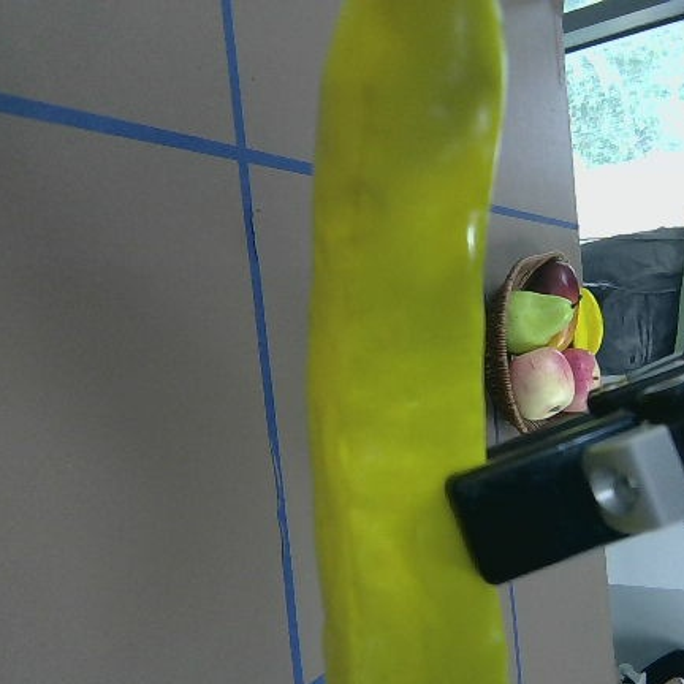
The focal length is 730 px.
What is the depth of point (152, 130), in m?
0.453
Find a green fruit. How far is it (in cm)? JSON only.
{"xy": [535, 315], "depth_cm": 82.3}
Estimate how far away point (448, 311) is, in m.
0.139
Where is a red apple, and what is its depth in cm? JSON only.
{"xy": [540, 372], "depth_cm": 82.8}
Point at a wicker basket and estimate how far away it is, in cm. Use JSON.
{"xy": [497, 357], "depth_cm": 82.3}
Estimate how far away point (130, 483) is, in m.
0.426
